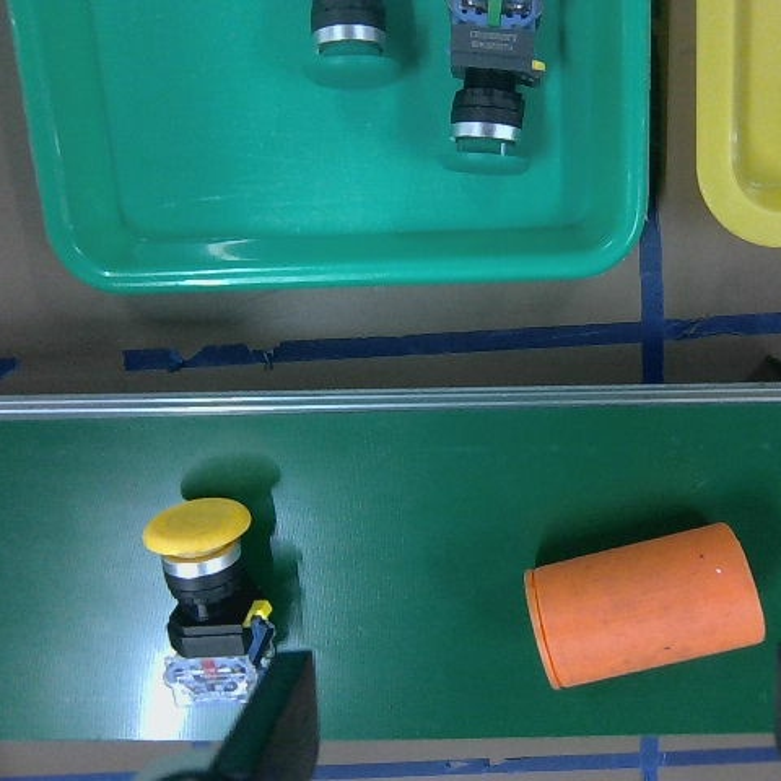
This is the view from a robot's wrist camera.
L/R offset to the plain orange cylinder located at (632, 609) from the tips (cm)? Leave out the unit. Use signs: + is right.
4.1
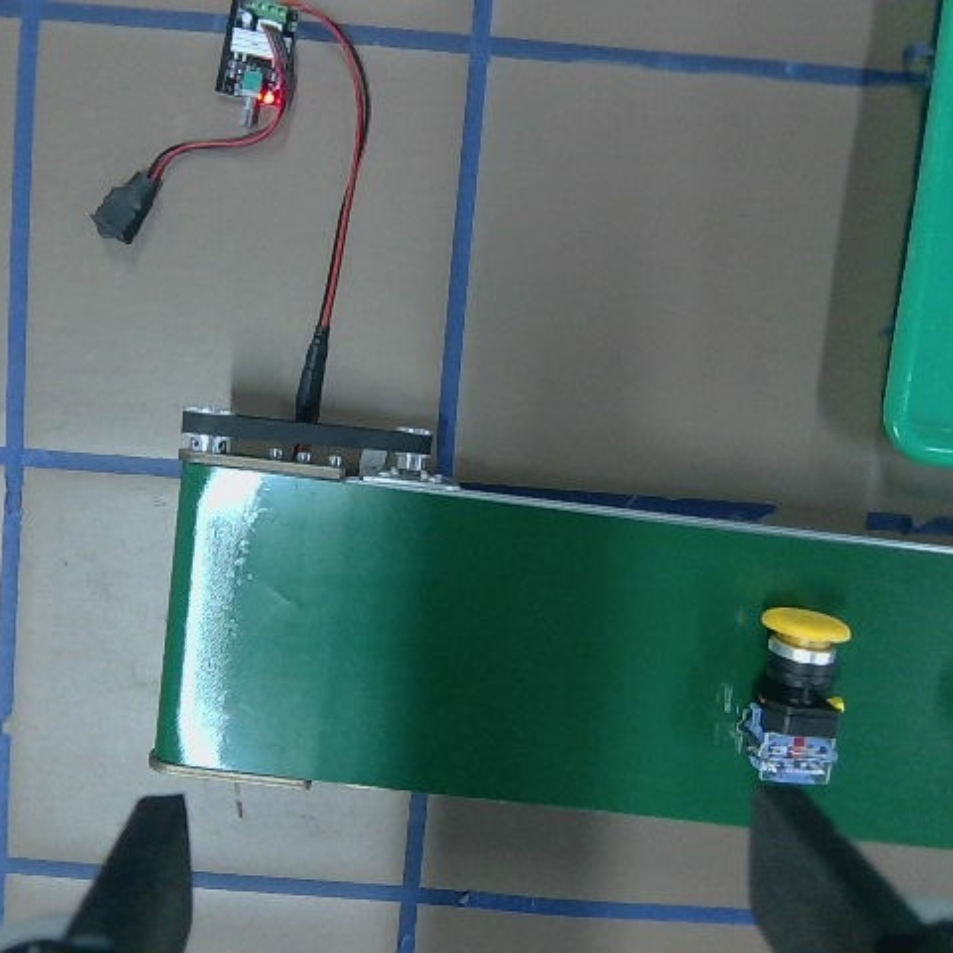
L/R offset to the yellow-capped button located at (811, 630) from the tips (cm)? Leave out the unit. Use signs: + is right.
18.2
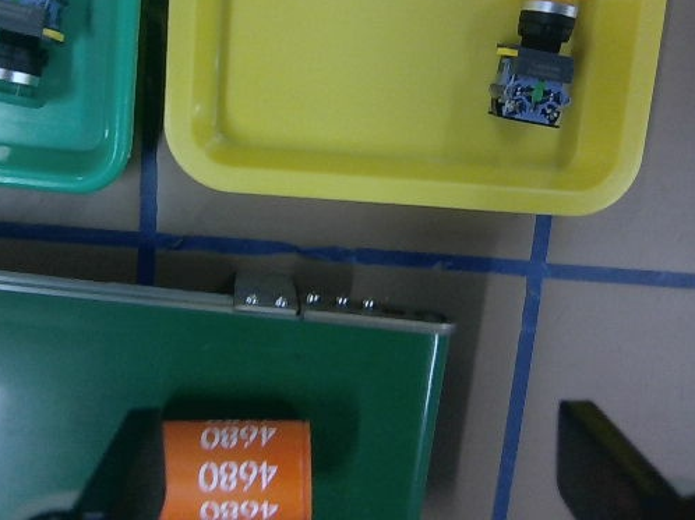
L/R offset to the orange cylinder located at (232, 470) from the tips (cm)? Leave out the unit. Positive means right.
-4.6
